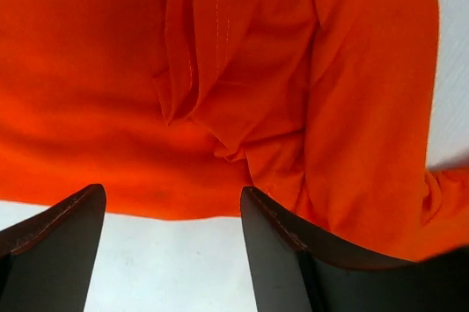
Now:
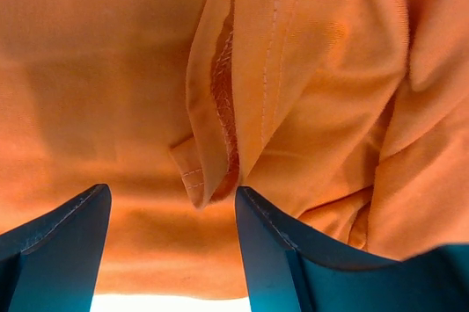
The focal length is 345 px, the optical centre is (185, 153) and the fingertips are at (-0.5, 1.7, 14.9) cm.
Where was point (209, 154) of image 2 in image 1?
[179, 83]
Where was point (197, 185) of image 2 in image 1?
[170, 108]
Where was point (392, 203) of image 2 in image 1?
[316, 128]
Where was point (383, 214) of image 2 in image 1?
[311, 138]
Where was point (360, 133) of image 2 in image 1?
[290, 68]
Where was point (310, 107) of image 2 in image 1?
[252, 45]
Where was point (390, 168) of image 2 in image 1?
[313, 97]
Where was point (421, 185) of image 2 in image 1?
[332, 107]
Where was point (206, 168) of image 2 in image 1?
[177, 94]
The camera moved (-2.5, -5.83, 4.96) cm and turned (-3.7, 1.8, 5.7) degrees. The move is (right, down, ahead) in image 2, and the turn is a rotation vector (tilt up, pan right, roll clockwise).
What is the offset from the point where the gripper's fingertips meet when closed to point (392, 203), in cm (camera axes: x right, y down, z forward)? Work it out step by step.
In image 1: (316, 128)
Lens distortion: small
With the camera's turn undone = (316, 128) rotated by (3.7, -1.8, -5.7) degrees = (301, 94)
Shift in y = 94 − 203 = -109 px
Pixels from centre = 94 − 153 = -59 px
Depth = (focal length × move down − pixels from centre × move ahead) ÷ shift = (345 × (-5.83) − (-59) × 4.96) ÷ (-109) = (-2011.35 − (-292.64)) ÷ (-109) = -1718.71 ÷ (-109) = 15.8 cm
Right of the camera = (x − centre x) × depth ÷ focal length = (392 − 185) × 15.8 ÷ 345 = 9.5 cm
Down from the camera = (y − centre y) × depth ÷ focal length = (203 − 153) × 15.8 ÷ 345 = 2.3 cm
From the fingertips = (right, down, depth) − fingertips = (9.5, 2.3, 15.8) − (-0.5, 1.7, 14.9) = (10.0, 0.6, 0.9) cm
Between the fingers? no
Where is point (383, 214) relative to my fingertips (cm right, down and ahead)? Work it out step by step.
In image 1: (311, 138)
Lens distortion: small
With the camera's turn undone = (311, 138) rotated by (3.7, -1.8, -5.7) degrees = (296, 104)
Shift in y = 104 − 214 = -110 px
Pixels from centre = 104 − 153 = -49 px
Depth = (focal length × move down − pixels from centre × move ahead) ÷ shift = (345 × (-5.83) − (-49) × 4.96) ÷ (-110) = (-2011.35 − (-243.04)) ÷ (-110) = -1768.31 ÷ (-110) = 16.1 cm
Right of the camera = (x − centre x) × depth ÷ focal length = (383 − 185) × 16.1 ÷ 345 = 9.2 cm
Down from the camera = (y − centre y) × depth ÷ focal length = (214 − 153) × 16.1 ÷ 345 = 2.8 cm
From the fingertips = (right, down, depth) − fingertips = (9.2, 2.8, 16.1) − (-0.5, 1.7, 14.9) = (9.7, 1.1, 1.2) cm
Between the fingers? no
